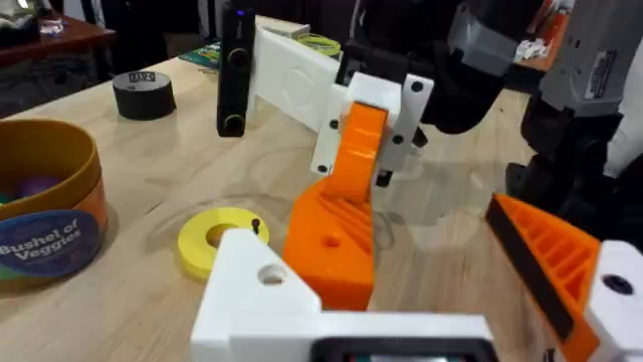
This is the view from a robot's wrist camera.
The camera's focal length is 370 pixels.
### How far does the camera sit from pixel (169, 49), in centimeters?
I'd estimate 247.0 cm.

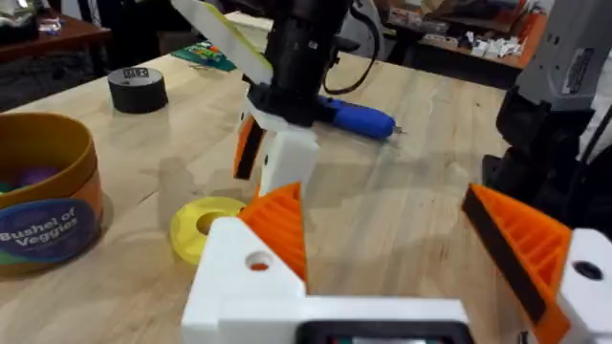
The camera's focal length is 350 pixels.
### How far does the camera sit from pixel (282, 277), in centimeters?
I'd estimate 12.2 cm.

